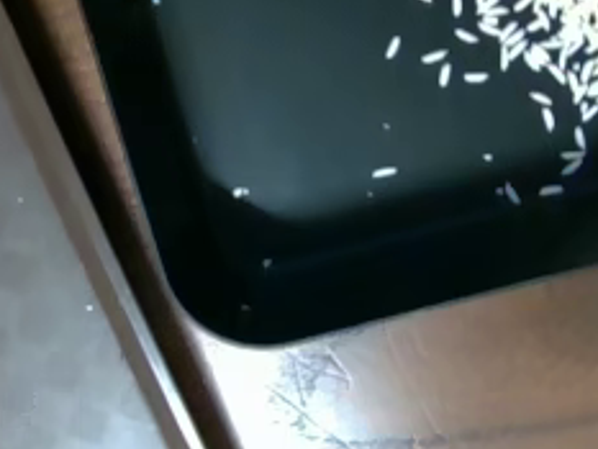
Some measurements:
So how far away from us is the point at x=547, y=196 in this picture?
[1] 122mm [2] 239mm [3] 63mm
2
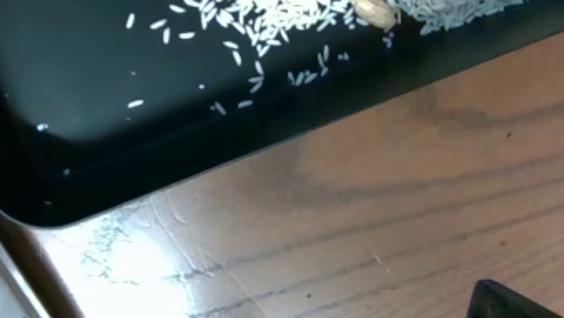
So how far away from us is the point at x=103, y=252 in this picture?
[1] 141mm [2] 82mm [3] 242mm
3
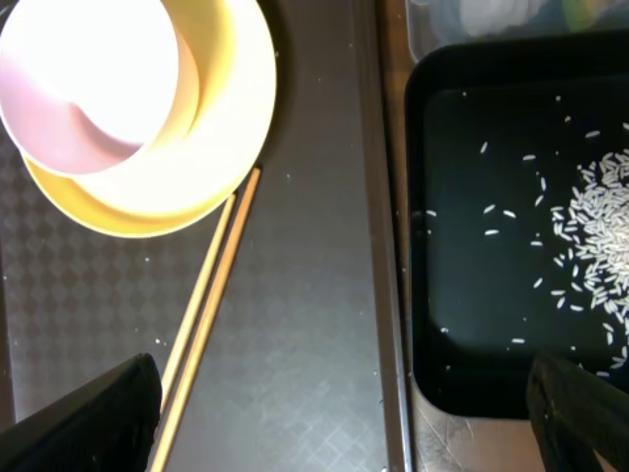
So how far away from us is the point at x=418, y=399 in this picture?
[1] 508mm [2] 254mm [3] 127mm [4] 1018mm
2
